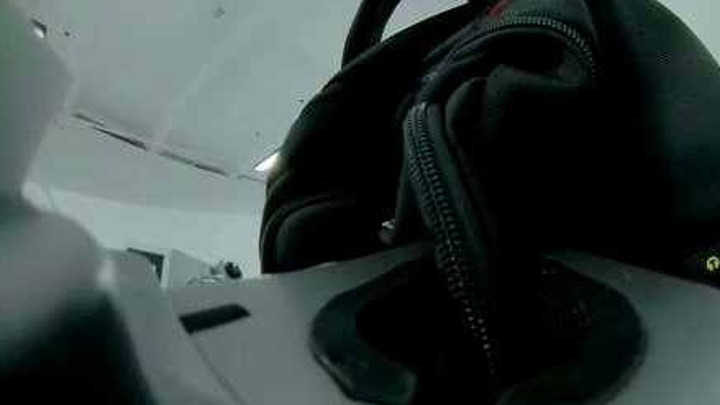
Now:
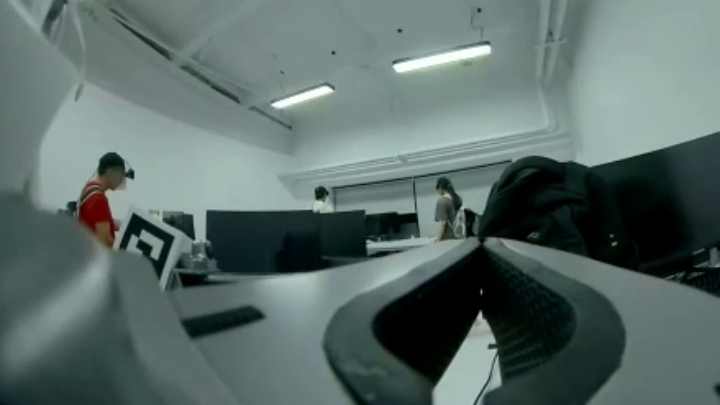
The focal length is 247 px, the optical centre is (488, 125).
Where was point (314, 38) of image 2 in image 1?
[276, 91]
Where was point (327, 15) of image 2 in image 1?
[282, 64]
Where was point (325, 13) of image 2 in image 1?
[280, 63]
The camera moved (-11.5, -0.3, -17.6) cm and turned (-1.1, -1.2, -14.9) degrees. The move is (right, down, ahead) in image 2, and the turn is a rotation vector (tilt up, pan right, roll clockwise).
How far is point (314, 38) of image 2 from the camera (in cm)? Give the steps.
In image 1: (276, 91)
Lens distortion: too large to triangulate
Depth by eye ≈ 278.1 cm
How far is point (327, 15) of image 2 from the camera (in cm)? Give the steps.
In image 1: (282, 64)
Lens distortion: too large to triangulate
Depth by eye ≈ 250.6 cm
